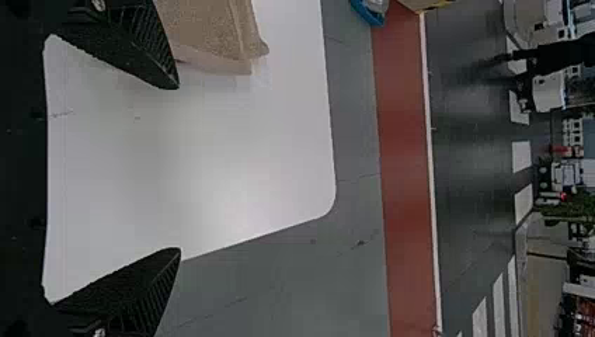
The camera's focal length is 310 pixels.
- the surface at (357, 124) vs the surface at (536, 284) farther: surface at (536, 284)
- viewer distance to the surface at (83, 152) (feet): 0.8
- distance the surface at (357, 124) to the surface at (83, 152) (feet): 5.9
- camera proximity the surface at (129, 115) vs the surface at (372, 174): surface at (129, 115)
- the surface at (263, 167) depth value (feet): 1.2
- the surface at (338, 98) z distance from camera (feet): 5.9
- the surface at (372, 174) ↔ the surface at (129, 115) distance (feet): 6.2
